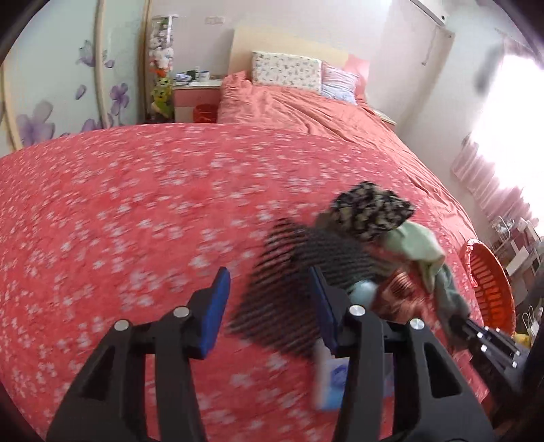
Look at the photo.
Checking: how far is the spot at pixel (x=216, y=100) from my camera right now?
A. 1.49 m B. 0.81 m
A.

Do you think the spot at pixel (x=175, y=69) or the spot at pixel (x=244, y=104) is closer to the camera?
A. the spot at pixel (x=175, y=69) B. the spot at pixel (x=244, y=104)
B.

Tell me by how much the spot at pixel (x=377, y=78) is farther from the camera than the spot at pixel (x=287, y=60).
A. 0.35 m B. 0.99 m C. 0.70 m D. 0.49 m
A.

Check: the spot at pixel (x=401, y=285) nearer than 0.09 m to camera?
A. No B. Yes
A.

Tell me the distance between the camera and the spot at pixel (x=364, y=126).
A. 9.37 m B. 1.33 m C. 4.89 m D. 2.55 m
B.

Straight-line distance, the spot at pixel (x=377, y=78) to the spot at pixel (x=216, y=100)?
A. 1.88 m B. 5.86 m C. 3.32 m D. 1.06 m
A.

